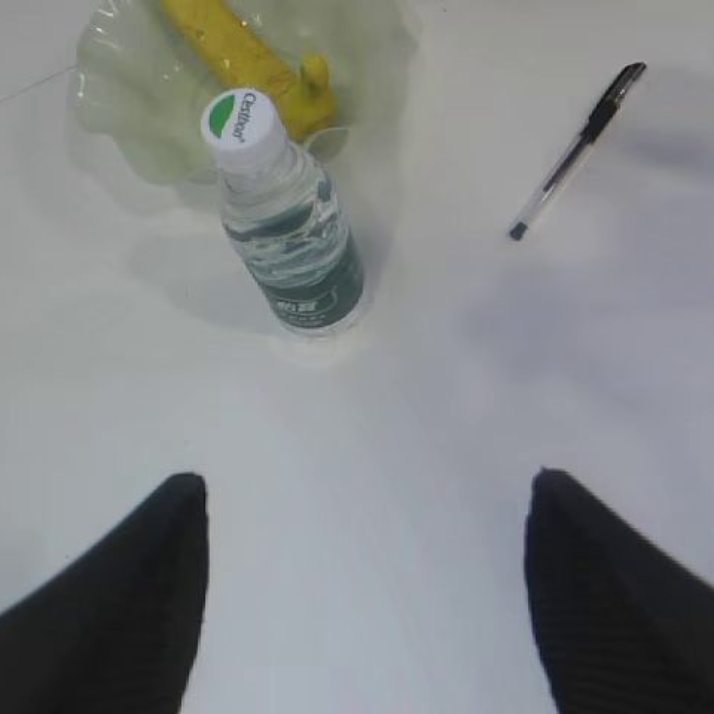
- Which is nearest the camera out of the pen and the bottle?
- the bottle
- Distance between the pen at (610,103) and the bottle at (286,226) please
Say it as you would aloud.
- twenty-six centimetres
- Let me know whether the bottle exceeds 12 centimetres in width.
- no
